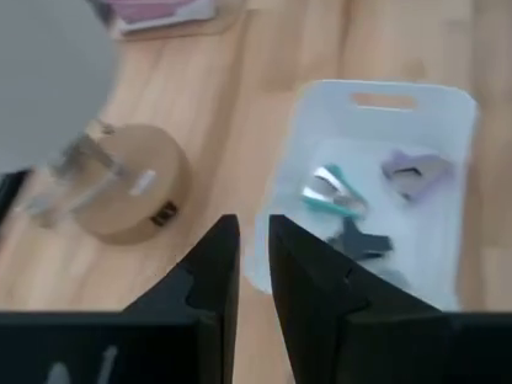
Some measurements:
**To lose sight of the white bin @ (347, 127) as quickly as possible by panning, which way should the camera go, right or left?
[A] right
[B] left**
[B]

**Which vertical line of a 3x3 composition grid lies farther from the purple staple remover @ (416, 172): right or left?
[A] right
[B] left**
[B]

